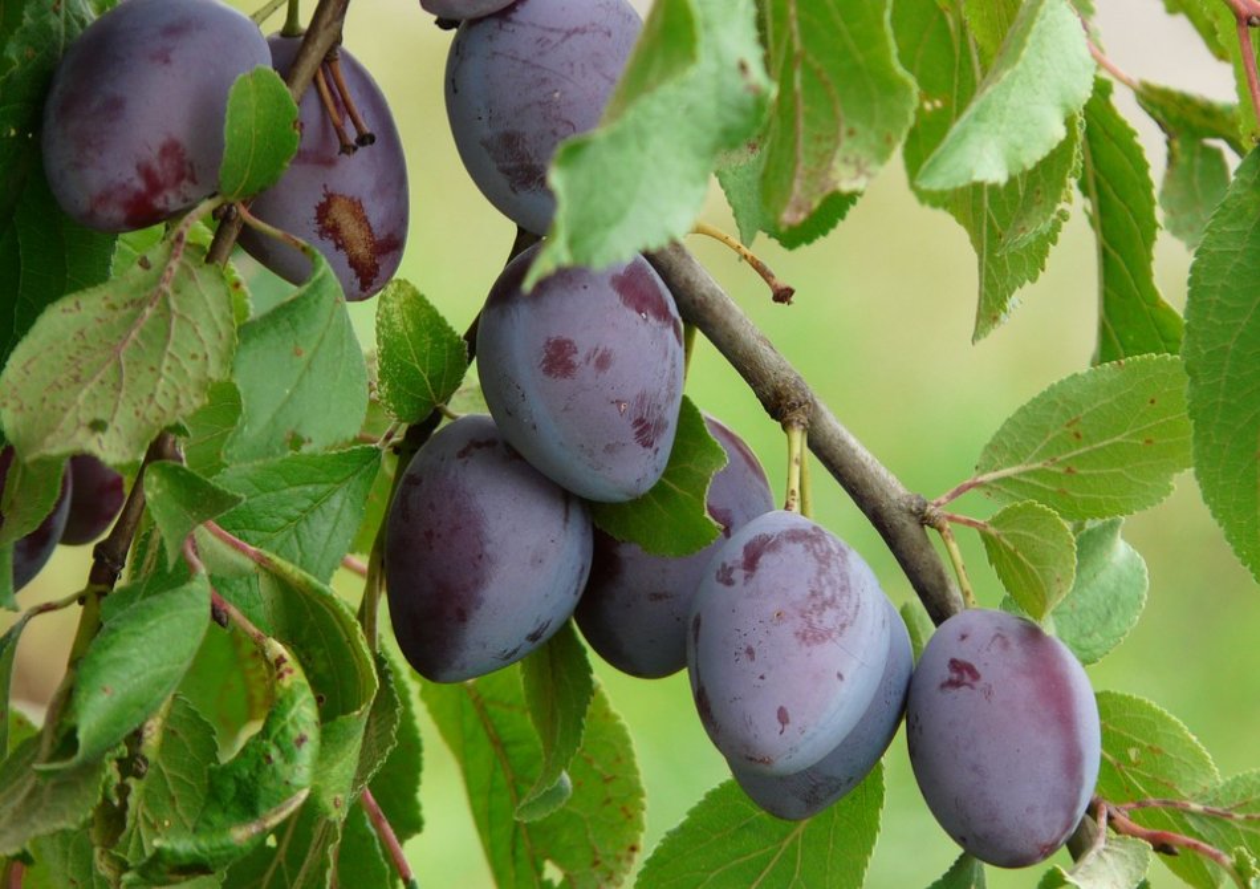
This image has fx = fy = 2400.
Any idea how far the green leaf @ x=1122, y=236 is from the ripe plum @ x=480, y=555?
15 centimeters
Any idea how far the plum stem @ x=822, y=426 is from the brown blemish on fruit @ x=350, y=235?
9 centimeters
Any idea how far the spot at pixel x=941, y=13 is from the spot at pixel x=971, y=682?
12 centimeters
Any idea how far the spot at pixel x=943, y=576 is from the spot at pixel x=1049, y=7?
11 centimeters
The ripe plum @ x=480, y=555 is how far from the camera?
38 centimeters
